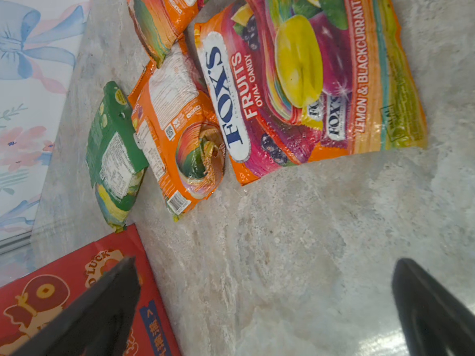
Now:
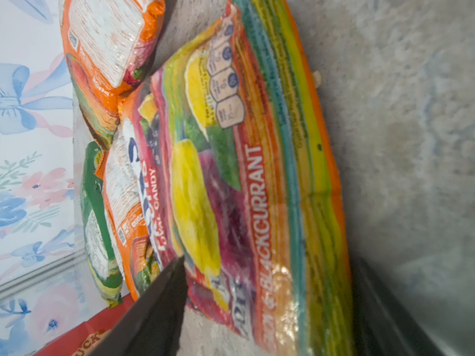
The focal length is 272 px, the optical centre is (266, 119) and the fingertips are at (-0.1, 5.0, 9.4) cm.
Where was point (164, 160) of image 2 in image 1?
[265, 40]
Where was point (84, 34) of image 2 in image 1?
out of view
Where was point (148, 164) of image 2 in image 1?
[243, 53]
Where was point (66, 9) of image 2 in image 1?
out of view
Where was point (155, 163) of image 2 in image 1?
[251, 49]
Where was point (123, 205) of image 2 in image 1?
[178, 103]
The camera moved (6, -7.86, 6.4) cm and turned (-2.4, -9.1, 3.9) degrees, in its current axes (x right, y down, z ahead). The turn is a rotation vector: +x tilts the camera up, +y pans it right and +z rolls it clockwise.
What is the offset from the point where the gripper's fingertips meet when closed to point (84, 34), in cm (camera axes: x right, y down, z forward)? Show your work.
Same point in image 1: out of view, so can't triangulate
Depth ≈ 16.9 cm
Right of the camera ≈ -11.3 cm
Down from the camera ≈ -4.9 cm
From the fingertips = (right, down, depth) - fingertips = (-11.3, -4.9, 16.9) - (-0.1, 5.0, 9.4) = (-11.2, -9.9, 7.5) cm
Between the fingers? no
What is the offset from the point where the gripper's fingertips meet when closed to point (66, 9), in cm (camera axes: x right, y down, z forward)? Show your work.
Same point in image 1: out of view, so can't triangulate
Depth ≈ 18.0 cm
Right of the camera ≈ -13.2 cm
Down from the camera ≈ -6.9 cm
From the fingertips = (right, down, depth) - fingertips = (-13.2, -6.9, 18.0) - (-0.1, 5.0, 9.4) = (-13.1, -11.9, 8.6) cm
Between the fingers? no
